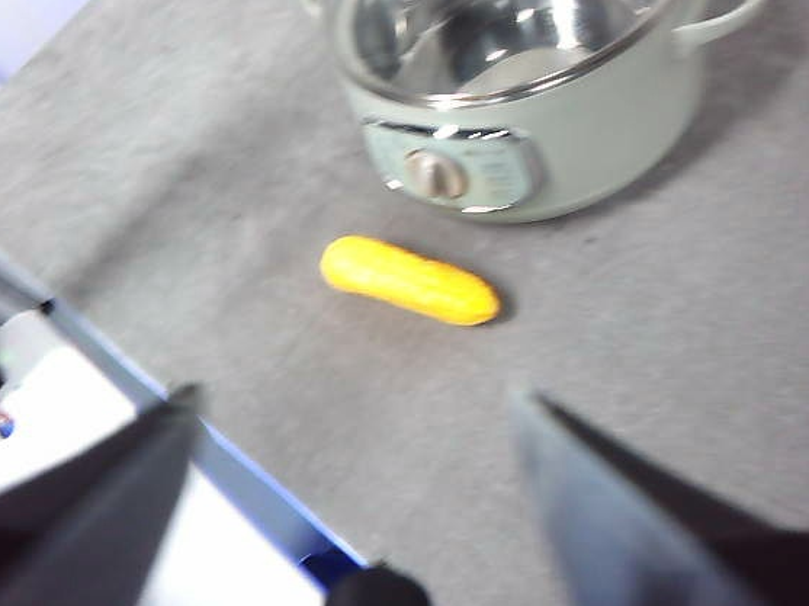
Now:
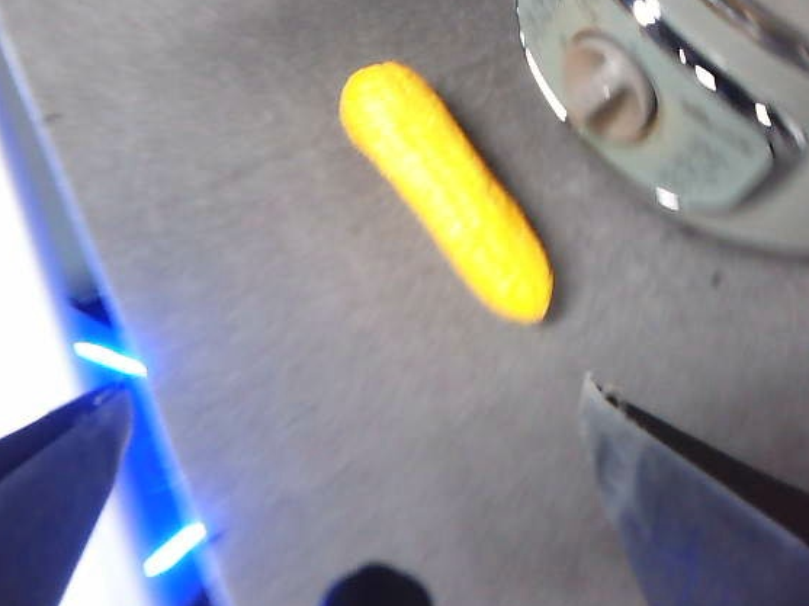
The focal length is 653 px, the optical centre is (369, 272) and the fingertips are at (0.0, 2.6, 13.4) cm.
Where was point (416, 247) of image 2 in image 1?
[412, 324]
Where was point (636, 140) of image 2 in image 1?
[466, 186]
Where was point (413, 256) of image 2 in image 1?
[413, 330]
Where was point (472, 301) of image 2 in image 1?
[460, 331]
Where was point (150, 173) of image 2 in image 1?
[240, 378]
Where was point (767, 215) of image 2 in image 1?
[560, 182]
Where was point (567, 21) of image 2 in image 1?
[400, 158]
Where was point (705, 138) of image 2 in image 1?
[485, 162]
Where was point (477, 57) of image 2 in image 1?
[391, 217]
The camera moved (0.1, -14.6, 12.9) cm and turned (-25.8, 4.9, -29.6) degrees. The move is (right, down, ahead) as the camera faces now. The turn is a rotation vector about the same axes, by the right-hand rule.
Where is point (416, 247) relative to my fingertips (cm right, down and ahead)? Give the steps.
Same point in image 1: (412, 324)
Lens distortion: small
Corrected for the turn = (412, 324) rotated by (25.8, -4.9, 29.6) degrees = (404, 33)
Parallax in y = 33 − 247 = -214 px
Pixels from centre = 33 − 272 = -239 px
Depth = (focal length × move down − pixels from centre × move ahead) / parallax = (653 × (-14.6) − (-239) × 12.9) / (-214) = (-9533.8 − (-3083.1)) / (-214) = -6450.7 / (-214) = 30.1 cm
Right of the camera = (x − centre x) × depth / focal length = (416 − 369) × 30.1 / 653 = 2.2 cm
Down from the camera = (y − centre y) × depth / focal length = (247 − 272) × 30.1 / 653 = -1.2 cm
From the fingertips = (right, down, depth) − fingertips = (2.2, -1.2, 30.1) − (0.0, 2.6, 13.4) = (2.2, -3.8, 16.7) cm
Is that point where the fingertips would close? no
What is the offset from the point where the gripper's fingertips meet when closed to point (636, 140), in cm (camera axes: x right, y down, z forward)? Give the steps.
Same point in image 1: (466, 186)
Lens distortion: small
Corrected for the turn = (466, 186) rotated by (25.8, -4.9, 29.6) degrees = (538, -79)
Parallax in y = -79 − 140 = -219 px
Pixels from centre = -79 − 272 = -351 px
Depth = (focal length × move down − pixels from centre × move ahead) / parallax = (653 × (-14.6) − (-351) × 12.9) / (-219) = (-9533.8 − (-4527.9)) / (-219) = -5005.9 / (-219) = 22.9 cm
Right of the camera = (x − centre x) × depth / focal length = (636 − 369) × 22.9 / 653 = 9.4 cm
Down from the camera = (y − centre y) × depth / focal length = (140 − 272) × 22.9 / 653 = -4.6 cm
From the fingertips = (right, down, depth) − fingertips = (9.4, -4.6, 22.9) − (0.0, 2.6, 13.4) = (9.4, -7.2, 9.5) cm
Is that point where the fingertips would close? no
